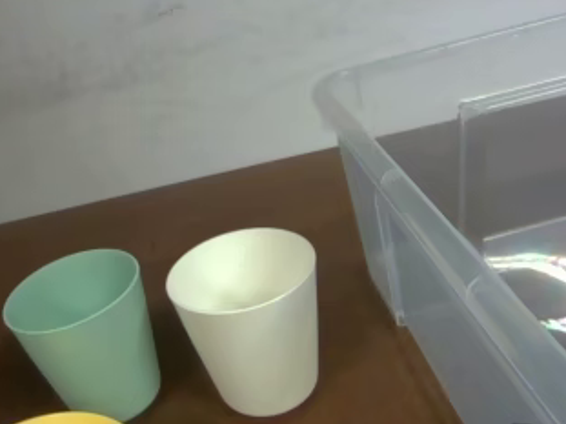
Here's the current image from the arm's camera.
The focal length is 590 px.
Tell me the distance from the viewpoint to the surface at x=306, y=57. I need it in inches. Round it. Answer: 23 in
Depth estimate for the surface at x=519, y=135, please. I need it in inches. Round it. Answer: 16 in
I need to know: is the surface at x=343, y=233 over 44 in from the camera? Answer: no
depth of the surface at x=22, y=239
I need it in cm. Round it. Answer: 58 cm
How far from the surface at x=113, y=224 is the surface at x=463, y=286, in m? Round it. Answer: 0.44 m
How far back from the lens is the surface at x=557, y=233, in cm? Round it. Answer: 43 cm
